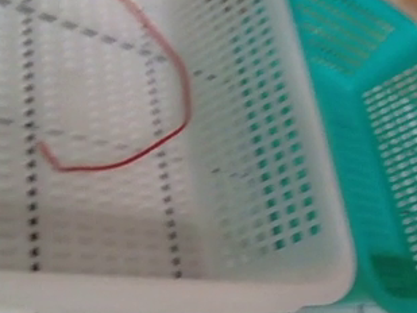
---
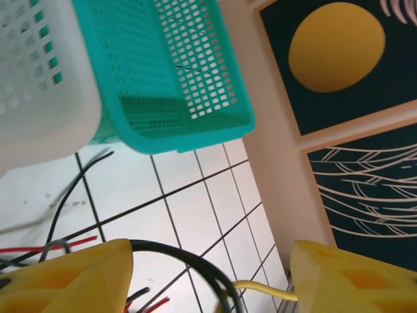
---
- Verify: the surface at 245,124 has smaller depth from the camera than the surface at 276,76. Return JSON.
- {"estimate": true}
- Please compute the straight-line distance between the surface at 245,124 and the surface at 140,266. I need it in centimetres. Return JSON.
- {"estimate_cm": 22.5}
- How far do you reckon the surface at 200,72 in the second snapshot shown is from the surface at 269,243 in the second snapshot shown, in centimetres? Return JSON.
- {"estimate_cm": 38.5}
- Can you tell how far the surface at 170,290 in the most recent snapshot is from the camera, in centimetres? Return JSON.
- {"estimate_cm": 30.6}
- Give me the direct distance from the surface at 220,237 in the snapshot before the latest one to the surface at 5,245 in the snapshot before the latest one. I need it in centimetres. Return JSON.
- {"estimate_cm": 14.7}
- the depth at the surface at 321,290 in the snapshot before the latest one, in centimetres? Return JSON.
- {"estimate_cm": 29.6}
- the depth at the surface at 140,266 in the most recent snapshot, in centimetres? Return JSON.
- {"estimate_cm": 28.2}
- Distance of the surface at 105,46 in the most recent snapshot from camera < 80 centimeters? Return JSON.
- {"estimate": true}
